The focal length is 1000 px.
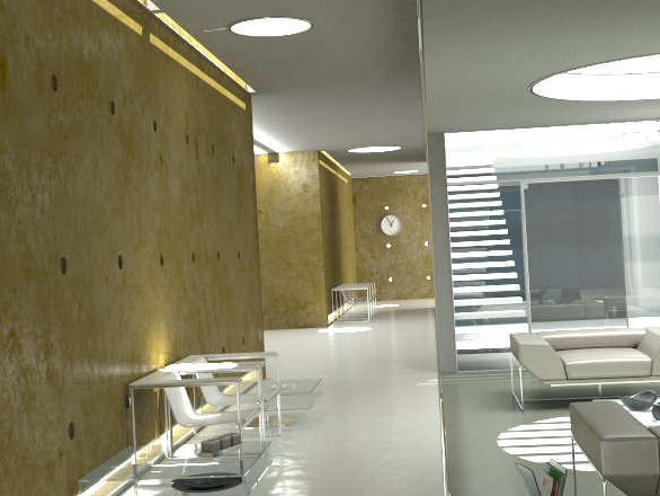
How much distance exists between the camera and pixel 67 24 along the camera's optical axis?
18.7ft

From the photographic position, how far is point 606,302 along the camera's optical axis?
11036mm

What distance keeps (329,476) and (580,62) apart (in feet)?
11.1

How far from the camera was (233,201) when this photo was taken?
33.9 ft

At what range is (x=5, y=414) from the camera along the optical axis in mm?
4649

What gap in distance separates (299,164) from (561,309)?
847 centimetres

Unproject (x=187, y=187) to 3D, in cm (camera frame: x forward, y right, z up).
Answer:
(838, -119, 51)

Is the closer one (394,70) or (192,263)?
(192,263)

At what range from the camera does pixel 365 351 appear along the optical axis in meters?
14.0

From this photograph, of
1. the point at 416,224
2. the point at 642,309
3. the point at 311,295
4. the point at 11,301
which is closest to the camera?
the point at 11,301

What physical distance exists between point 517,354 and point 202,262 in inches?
112

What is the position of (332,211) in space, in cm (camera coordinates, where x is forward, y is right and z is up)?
(2088, 6, 77)

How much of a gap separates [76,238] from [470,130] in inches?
250

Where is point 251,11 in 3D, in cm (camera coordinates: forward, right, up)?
(761, -60, 180)

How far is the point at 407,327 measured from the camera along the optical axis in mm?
17595

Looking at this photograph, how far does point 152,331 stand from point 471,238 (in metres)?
5.04

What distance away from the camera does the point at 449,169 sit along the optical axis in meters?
11.2

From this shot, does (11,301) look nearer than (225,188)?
Yes

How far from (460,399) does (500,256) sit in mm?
2423

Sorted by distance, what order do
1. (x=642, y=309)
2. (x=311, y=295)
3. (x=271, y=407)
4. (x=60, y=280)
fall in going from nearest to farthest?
(x=60, y=280) < (x=271, y=407) < (x=642, y=309) < (x=311, y=295)

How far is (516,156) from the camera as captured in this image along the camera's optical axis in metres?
11.2

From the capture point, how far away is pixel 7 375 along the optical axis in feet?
15.4
